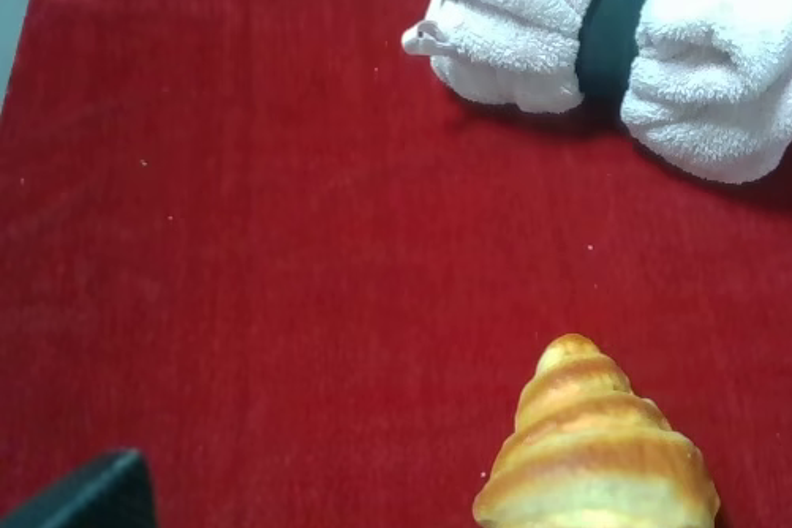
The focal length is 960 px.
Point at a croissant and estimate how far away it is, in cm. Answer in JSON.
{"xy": [598, 506], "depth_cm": 32.6}
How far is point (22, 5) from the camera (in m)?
0.51
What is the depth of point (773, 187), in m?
0.46
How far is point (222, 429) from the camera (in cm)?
38.8
